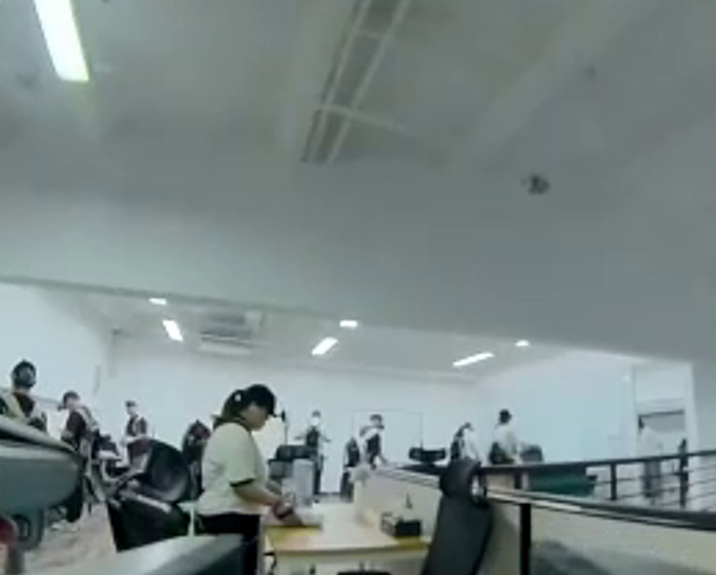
depth from camera for the spot at [689, 200]
(in m) Round it.
It's 3.5 m away.

How far away from the viewer does the spot at [573, 264] sit, in m? Round it.
The camera is 3.8 m from the spot at [573, 264].

Could you figure out which of the spot at [393, 78] and the spot at [308, 208] is farther away?
Probably the spot at [308, 208].

